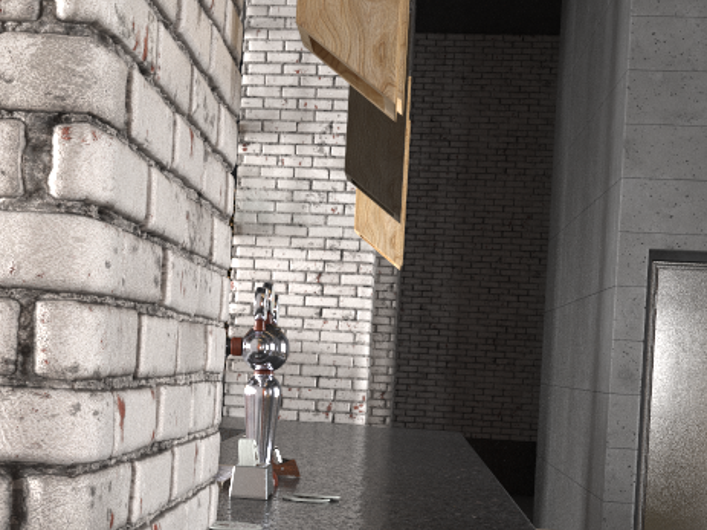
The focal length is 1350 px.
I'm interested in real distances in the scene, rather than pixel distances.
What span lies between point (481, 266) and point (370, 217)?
37.6 ft

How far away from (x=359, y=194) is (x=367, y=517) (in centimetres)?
147

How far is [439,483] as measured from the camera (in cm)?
308

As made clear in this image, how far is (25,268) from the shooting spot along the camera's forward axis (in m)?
1.02

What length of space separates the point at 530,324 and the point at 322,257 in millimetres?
7196

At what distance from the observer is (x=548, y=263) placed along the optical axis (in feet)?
39.4

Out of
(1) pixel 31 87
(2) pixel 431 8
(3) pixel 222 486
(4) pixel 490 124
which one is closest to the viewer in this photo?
(1) pixel 31 87

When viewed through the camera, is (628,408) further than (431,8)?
No

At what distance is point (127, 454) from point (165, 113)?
33 cm

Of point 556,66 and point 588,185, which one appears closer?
point 588,185

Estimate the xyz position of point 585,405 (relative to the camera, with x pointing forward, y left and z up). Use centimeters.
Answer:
(901, -150, -92)

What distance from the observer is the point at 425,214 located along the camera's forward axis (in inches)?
594

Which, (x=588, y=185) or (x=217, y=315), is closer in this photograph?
(x=217, y=315)

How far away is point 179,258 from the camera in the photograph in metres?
1.40

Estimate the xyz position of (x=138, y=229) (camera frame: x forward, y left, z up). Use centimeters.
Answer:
(124, 20, 3)

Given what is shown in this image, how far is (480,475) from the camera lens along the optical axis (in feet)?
11.1

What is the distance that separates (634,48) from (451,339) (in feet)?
23.5

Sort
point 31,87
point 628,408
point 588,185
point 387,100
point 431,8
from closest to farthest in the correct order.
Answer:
1. point 31,87
2. point 387,100
3. point 628,408
4. point 588,185
5. point 431,8

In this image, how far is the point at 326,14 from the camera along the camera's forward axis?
1.69 meters

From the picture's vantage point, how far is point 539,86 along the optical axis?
15140mm

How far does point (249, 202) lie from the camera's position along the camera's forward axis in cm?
814

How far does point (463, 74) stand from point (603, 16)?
584cm

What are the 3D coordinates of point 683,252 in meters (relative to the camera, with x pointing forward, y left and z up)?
(8.17, -1.91, 0.06)
